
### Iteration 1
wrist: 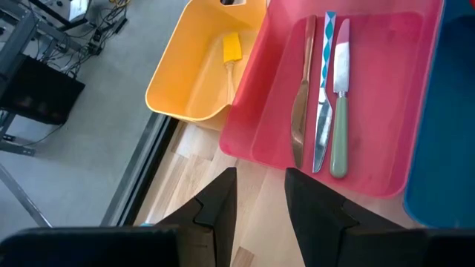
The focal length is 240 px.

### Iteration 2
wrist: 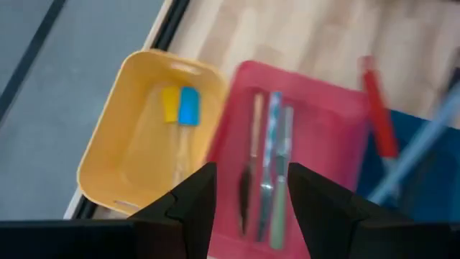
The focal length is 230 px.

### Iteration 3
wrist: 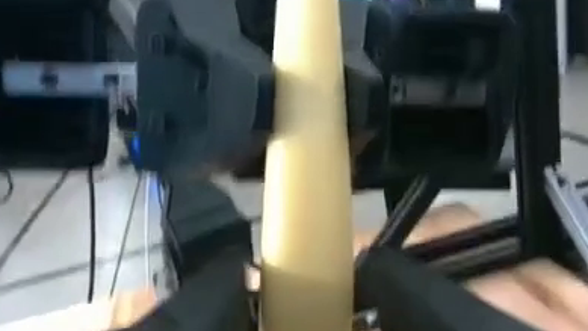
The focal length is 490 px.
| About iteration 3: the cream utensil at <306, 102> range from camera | 9.8 cm. |
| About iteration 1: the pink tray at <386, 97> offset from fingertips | Right by 15.9 cm, up by 0.3 cm and forward by 17.9 cm. |
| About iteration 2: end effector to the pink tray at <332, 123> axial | 25.1 cm. |
